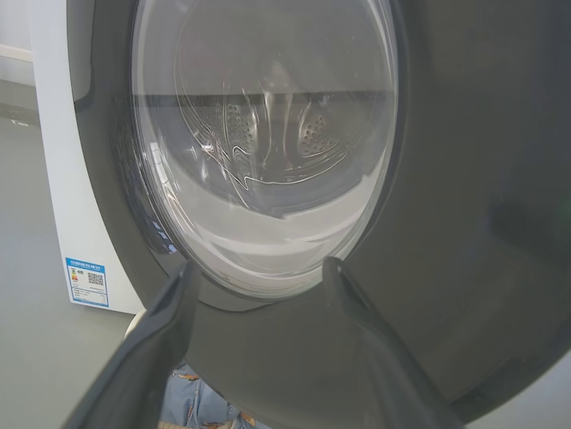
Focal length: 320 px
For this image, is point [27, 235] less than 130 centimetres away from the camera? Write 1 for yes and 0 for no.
1

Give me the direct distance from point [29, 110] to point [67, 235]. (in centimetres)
The Euclidean distance from point [29, 110] to point [67, 235] measures 95.7 centimetres.

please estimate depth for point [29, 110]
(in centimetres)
The distance between the lens and point [29, 110] is 109.7 centimetres.

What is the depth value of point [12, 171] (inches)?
Along the camera's viewing axis, point [12, 171] is 34.2 inches out.

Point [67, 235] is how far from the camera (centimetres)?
Along the camera's viewing axis, point [67, 235] is 47.8 centimetres out.

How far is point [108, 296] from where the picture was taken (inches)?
The z-distance from the camera to point [108, 296] is 21.5 inches.

